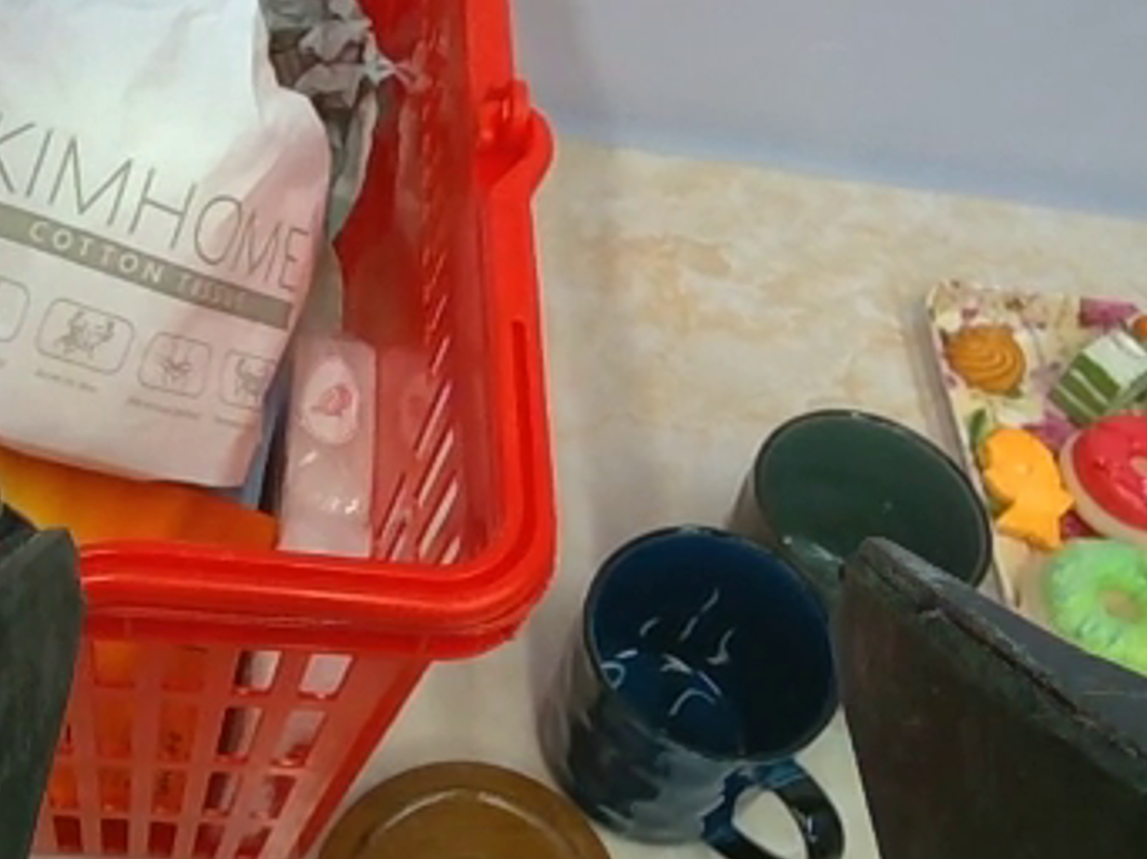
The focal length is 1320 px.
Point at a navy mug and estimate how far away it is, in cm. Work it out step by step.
Position in the image: (695, 689)
Edges: (672, 840), (764, 552)
Apparent size = sqrt((764 - 672)^2 + (840 - 552)^2) = 302 px
Actual size ≈ 10.5 cm
Depth = focal length * actual size / apparent size = 1320 * 10.5 / 302 = 45.9 cm
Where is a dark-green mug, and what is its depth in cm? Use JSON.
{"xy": [843, 478], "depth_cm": 51.1}
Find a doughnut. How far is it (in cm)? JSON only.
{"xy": [1141, 484], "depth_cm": 57.7}
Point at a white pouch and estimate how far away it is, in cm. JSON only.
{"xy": [82, 249], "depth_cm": 34.1}
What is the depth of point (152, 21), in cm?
35.0
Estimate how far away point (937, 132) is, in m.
0.737
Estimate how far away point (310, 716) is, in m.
0.329
